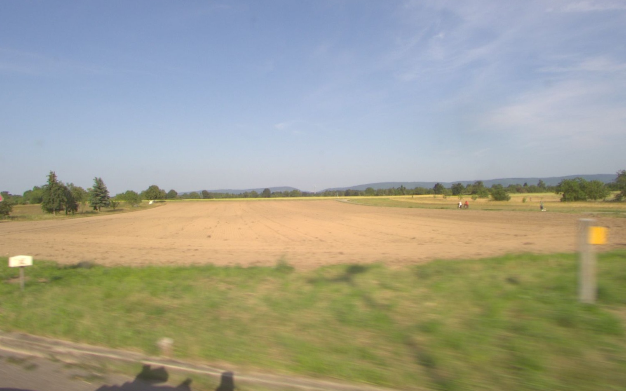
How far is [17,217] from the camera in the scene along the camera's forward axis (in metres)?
61.4

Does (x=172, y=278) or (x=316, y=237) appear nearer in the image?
(x=172, y=278)

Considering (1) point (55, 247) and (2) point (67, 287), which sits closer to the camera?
(2) point (67, 287)

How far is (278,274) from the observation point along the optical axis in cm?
752

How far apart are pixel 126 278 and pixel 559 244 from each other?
17149 mm

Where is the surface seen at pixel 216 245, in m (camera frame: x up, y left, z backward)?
(-2.23, 4.43, -18.27)

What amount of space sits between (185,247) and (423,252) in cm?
1013

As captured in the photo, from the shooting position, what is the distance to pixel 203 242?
20015 mm

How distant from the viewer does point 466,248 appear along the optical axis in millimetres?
15844

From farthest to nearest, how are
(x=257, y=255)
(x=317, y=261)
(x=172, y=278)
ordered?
(x=257, y=255) > (x=317, y=261) > (x=172, y=278)

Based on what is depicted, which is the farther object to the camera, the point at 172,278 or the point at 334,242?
the point at 334,242

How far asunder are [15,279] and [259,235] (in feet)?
55.6

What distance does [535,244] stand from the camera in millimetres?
17429

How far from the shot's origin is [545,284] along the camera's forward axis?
629cm

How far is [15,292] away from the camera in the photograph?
5871 mm

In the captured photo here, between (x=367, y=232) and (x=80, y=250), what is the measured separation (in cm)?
1638

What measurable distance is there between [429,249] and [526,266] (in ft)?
24.7

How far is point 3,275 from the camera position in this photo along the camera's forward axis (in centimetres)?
726

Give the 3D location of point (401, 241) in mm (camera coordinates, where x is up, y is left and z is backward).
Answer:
(-2130, -4229, -19651)

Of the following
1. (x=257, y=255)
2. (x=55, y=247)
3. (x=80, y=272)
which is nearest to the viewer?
(x=80, y=272)

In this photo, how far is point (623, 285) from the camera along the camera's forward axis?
6.52 metres

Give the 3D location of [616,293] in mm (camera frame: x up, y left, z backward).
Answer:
(-1282, -4122, -5743)

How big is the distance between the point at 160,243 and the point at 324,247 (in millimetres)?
8490
